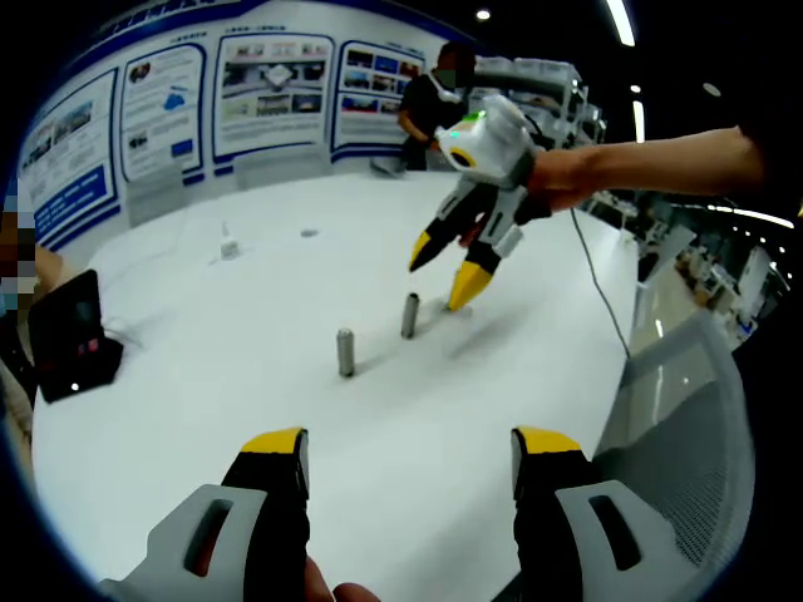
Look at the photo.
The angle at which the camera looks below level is 36°.
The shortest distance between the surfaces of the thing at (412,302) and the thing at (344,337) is 7.4 centimeters.
